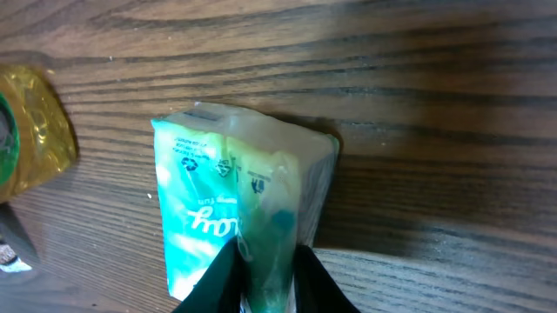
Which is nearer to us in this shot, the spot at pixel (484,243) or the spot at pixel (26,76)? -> the spot at pixel (484,243)
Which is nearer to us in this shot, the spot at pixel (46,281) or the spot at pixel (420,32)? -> the spot at pixel (420,32)
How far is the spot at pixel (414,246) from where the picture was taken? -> 8.6 cm
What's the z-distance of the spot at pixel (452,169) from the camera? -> 7.5 cm
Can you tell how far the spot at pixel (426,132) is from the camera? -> 7.4 cm
